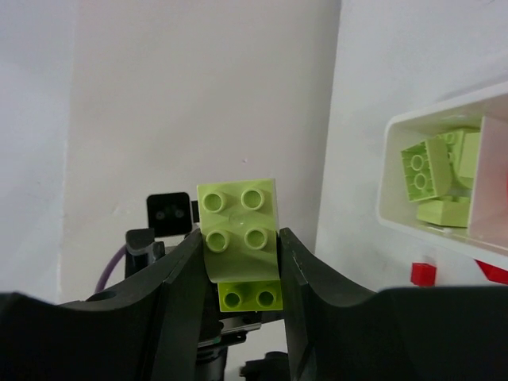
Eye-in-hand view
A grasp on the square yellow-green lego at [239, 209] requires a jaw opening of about 3.0 centimetres.
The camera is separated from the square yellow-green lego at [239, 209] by 12.6 centimetres.
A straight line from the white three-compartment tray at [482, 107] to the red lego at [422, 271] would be 16.5 centimetres long.
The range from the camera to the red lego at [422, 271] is 29.4 centimetres.
